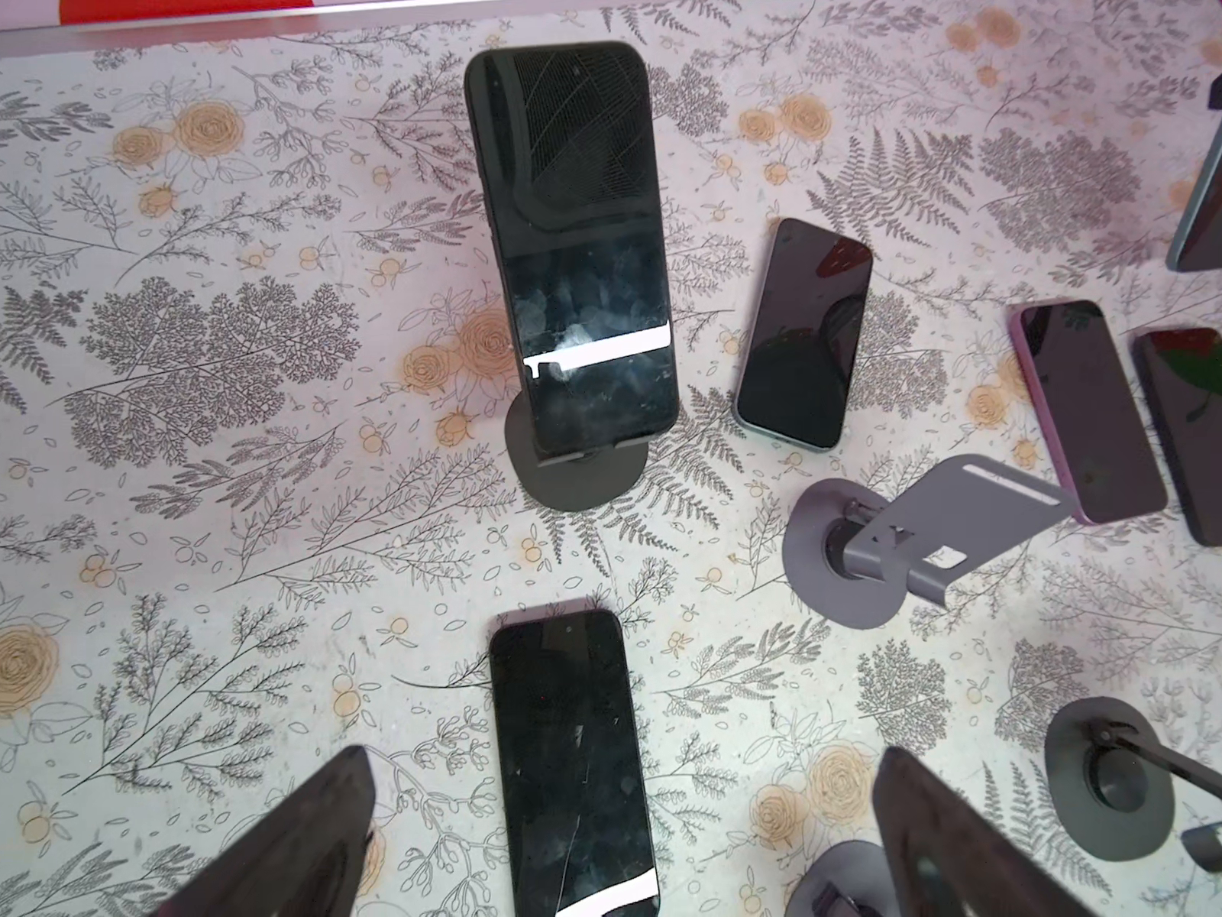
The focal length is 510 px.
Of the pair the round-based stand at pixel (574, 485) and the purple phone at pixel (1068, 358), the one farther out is the purple phone.
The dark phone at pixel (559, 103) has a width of 6.8 cm.
